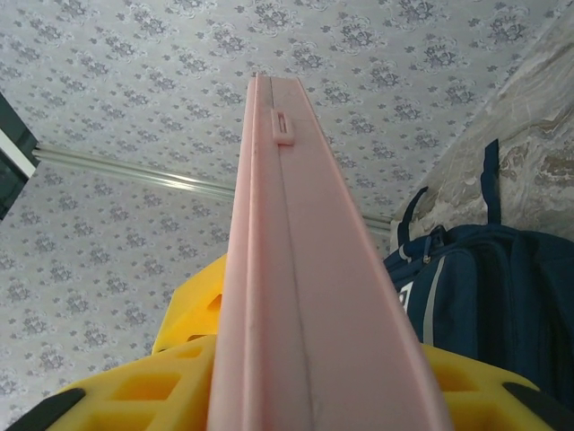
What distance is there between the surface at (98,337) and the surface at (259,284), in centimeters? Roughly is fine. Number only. 81
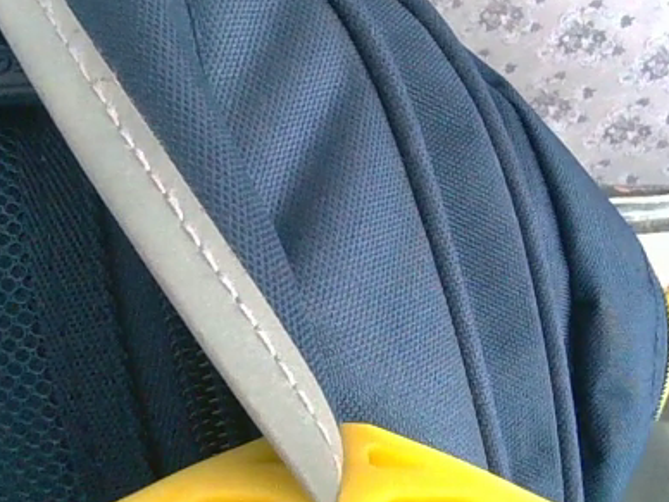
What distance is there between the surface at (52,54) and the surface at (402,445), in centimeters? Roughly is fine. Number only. 7
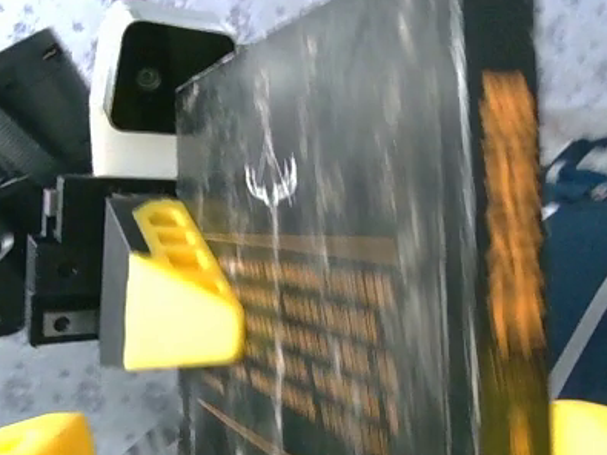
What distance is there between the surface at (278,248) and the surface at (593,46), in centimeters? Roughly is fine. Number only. 78
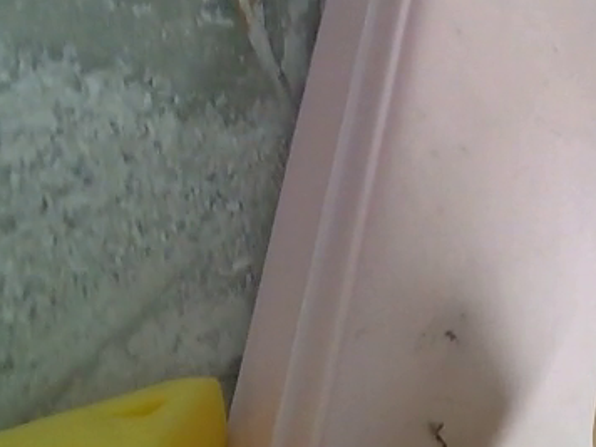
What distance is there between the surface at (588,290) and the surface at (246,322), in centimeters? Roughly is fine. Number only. 7
